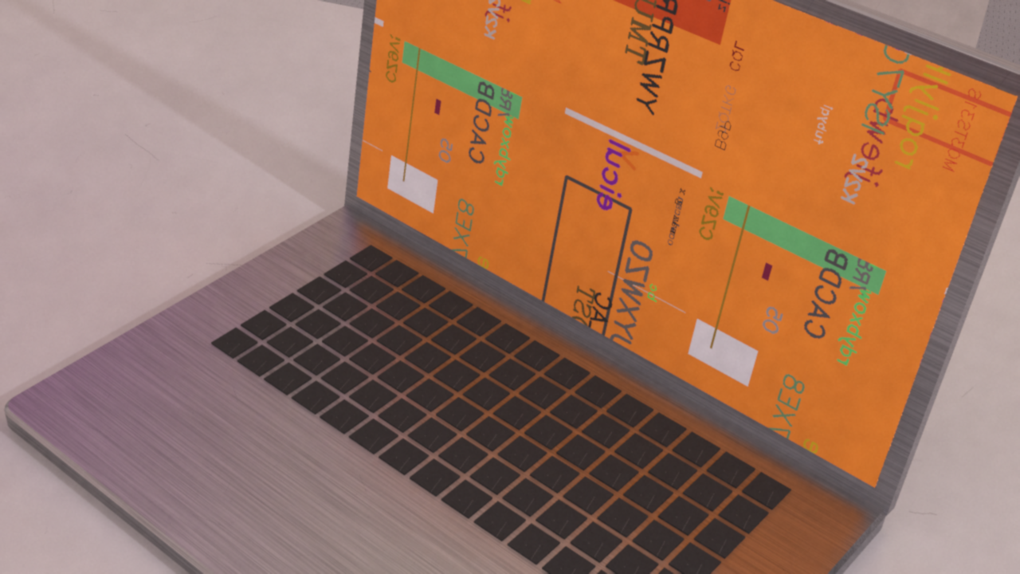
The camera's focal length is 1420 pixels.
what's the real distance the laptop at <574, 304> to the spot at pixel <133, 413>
around 218 mm
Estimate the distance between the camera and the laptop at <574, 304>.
around 707 mm
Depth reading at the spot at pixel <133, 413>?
around 654 mm
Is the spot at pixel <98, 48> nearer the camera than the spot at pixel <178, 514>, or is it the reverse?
the spot at pixel <178, 514>
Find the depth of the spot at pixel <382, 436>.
around 649 mm
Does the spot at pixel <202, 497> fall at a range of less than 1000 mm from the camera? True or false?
true
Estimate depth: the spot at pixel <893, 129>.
around 566 mm
